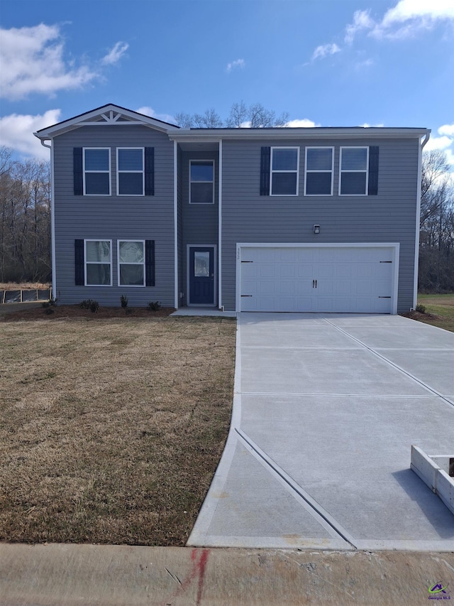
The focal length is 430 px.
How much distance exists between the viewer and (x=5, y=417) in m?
4.18

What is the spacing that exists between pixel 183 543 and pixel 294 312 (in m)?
11.0

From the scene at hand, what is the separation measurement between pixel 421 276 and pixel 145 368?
30456mm

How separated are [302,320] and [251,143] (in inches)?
216

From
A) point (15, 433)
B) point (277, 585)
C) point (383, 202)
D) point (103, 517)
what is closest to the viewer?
point (277, 585)

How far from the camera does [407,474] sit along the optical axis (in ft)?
10.5

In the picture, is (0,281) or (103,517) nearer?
(103,517)

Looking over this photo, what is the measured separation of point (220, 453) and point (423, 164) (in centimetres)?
3673

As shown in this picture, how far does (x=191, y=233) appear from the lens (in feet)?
46.8

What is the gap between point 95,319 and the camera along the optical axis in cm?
1162

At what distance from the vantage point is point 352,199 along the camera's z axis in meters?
12.8

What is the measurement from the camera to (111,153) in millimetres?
13031

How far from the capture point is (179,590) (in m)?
2.14

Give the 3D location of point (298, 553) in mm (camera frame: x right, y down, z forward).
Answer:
(395, 1385, 2361)

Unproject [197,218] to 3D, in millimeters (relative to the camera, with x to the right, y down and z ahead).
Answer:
(-984, -2822, 14234)

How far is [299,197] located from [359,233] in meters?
2.11

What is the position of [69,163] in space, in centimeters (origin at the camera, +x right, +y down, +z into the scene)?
(-486, -430, 1318)

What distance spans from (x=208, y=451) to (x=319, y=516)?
1.11 metres

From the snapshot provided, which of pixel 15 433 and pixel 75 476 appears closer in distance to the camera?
pixel 75 476

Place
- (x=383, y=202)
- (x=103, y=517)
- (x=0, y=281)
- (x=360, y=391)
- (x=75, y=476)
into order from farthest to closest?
(x=0, y=281), (x=383, y=202), (x=360, y=391), (x=75, y=476), (x=103, y=517)

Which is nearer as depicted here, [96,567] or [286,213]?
[96,567]

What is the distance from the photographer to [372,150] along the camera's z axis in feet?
41.3

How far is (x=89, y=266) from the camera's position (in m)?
13.4
